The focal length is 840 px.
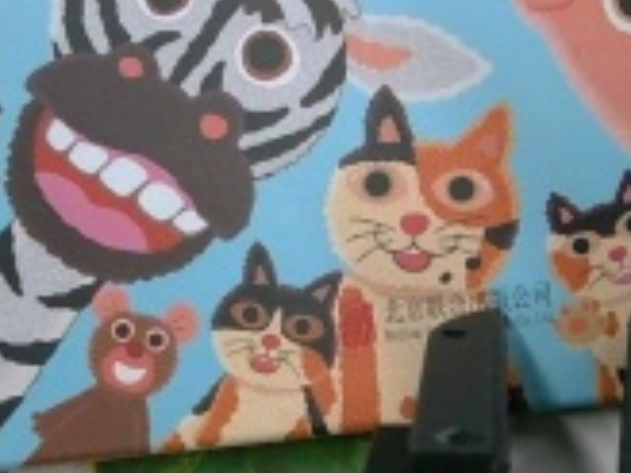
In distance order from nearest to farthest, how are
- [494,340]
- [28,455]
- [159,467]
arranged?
1. [494,340]
2. [28,455]
3. [159,467]

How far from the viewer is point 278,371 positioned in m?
0.100

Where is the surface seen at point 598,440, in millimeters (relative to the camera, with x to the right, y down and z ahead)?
(38, 27, 107)

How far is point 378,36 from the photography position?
9.9 cm

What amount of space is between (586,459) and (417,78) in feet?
0.180

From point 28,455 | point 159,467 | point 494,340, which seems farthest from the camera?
point 159,467

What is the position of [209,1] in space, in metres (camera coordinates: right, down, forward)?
(-0.012, -0.027, 0.104)

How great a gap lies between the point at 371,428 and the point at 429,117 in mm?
37

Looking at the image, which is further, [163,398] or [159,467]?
[159,467]

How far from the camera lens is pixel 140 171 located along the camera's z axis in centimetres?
10.5

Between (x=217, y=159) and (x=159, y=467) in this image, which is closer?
(x=217, y=159)

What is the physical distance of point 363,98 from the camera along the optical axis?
99 millimetres

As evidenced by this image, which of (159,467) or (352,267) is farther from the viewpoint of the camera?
(159,467)

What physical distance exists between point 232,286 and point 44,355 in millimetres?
24

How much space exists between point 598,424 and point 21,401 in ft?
0.237

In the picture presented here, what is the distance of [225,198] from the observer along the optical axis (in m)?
0.103

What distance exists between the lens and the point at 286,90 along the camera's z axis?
102 millimetres

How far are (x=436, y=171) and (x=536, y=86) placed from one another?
1.5 cm

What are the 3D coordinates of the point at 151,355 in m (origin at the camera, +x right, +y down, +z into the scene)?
(-0.019, 0.014, 0.103)

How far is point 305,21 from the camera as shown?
0.101 m

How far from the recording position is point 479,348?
0.273 ft

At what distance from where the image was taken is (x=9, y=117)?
10.9 centimetres
